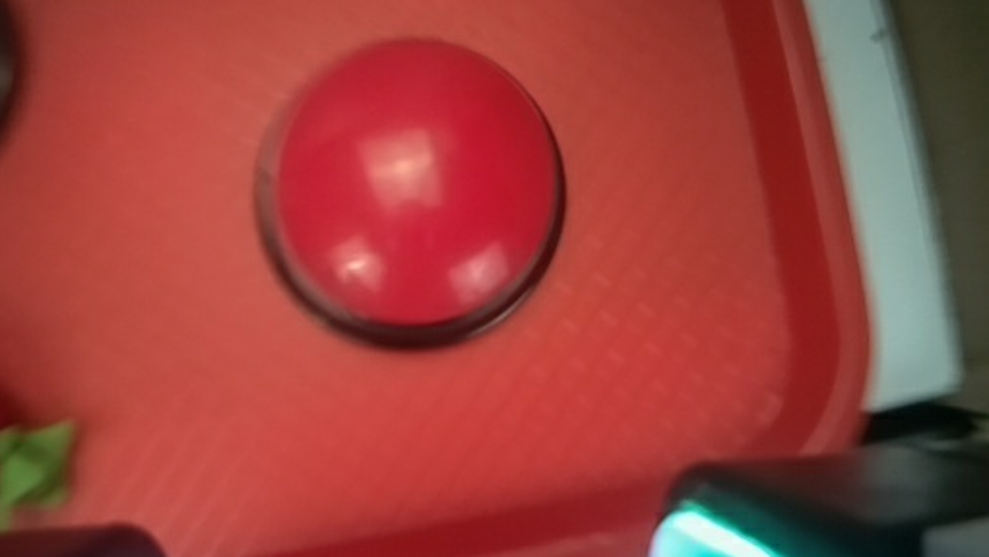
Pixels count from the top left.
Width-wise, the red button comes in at 0.076 m.
